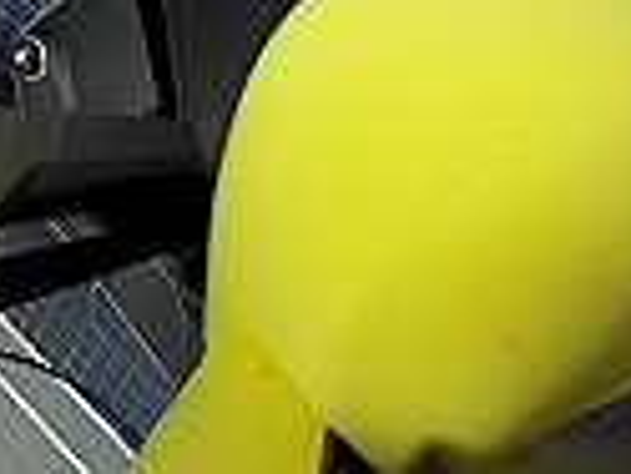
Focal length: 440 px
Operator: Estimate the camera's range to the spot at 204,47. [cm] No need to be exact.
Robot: From the viewpoint of this photo, the spot at 204,47 is 50 cm away.
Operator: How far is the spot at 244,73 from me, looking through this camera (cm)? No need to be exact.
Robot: Seen from the camera, the spot at 244,73 lies at a depth of 48 cm.
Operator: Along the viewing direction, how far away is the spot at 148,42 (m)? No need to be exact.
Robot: The depth of the spot at 148,42 is 0.50 m.
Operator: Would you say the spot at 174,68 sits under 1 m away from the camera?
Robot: Yes.
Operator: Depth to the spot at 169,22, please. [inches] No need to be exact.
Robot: Relative to the camera, the spot at 169,22 sits at a depth of 21 in.
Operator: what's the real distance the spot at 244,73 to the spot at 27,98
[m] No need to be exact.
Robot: The Euclidean distance from the spot at 244,73 to the spot at 27,98 measures 0.31 m.
